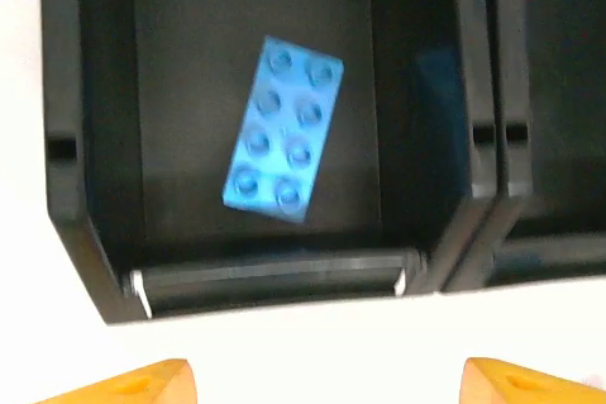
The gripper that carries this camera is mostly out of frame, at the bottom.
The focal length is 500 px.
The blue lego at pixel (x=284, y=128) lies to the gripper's left.
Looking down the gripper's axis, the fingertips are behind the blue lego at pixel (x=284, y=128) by 4.4 in.
